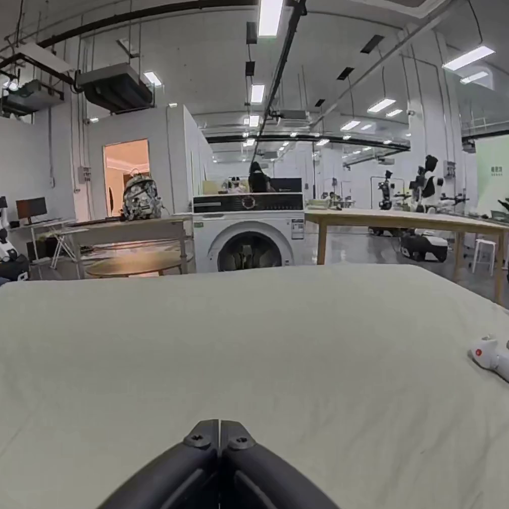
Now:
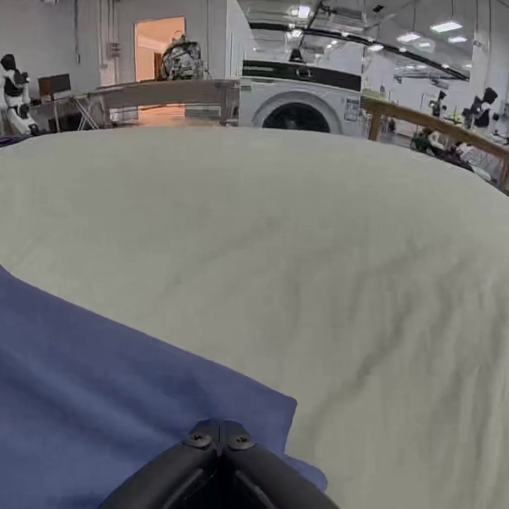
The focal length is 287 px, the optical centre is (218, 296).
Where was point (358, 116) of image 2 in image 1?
[304, 234]
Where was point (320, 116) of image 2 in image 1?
[270, 240]
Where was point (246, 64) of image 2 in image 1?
[196, 201]
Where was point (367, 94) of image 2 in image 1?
[311, 208]
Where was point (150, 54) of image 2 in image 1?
[119, 175]
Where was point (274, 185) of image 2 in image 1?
[203, 369]
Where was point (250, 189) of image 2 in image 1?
[181, 379]
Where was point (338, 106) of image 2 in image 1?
[285, 228]
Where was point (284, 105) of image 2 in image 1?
[235, 235]
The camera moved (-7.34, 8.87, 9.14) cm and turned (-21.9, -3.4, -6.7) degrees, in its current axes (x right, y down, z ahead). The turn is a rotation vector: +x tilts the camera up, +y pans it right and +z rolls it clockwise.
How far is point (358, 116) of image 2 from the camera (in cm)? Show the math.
Same point in image 1: (304, 234)
Lens distortion: too large to triangulate
Depth by eye ~ 109.7 cm
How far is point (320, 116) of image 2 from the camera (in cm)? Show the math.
Same point in image 1: (270, 240)
Lens distortion: too large to triangulate
Depth by eye ~ 114.9 cm
